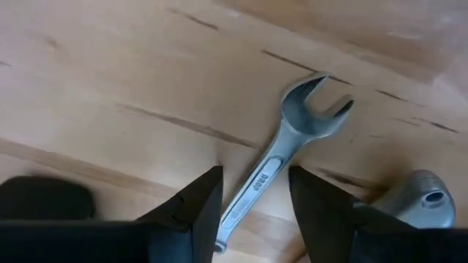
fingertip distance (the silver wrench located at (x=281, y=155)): 0.9 inches
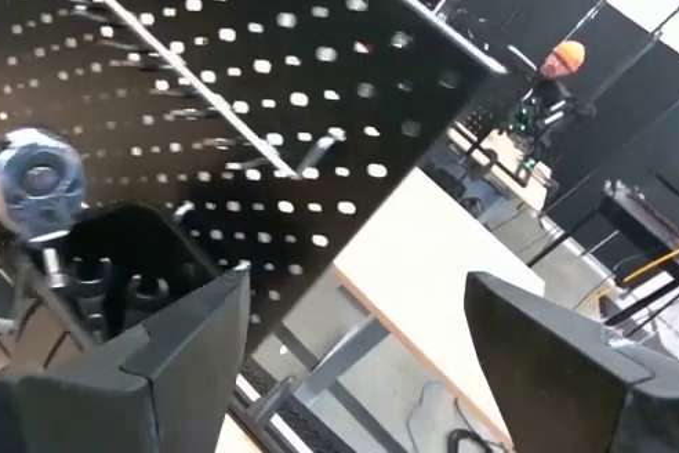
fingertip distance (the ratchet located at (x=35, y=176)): 5.9 inches
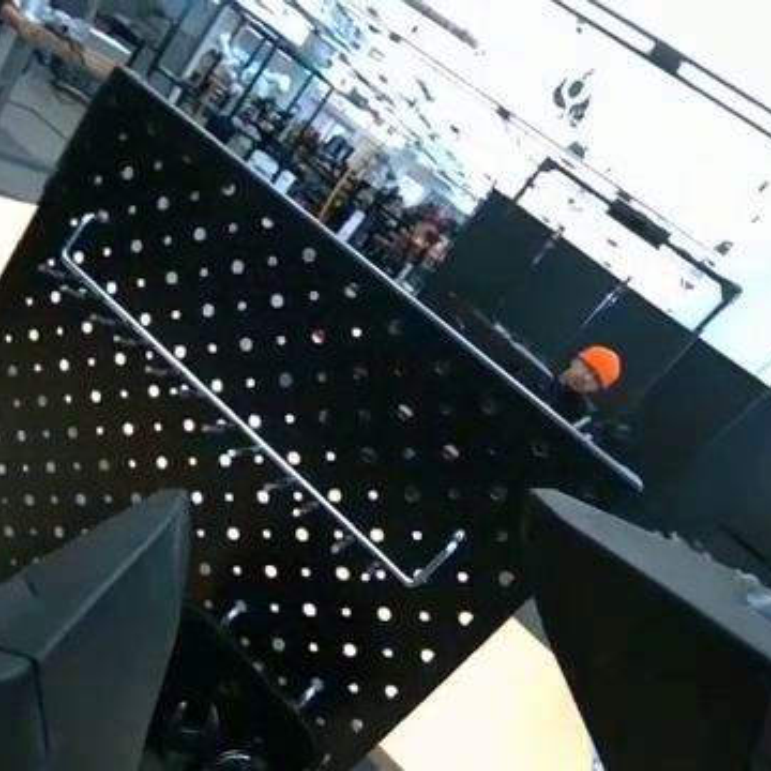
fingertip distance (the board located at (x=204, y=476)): 9.2 inches
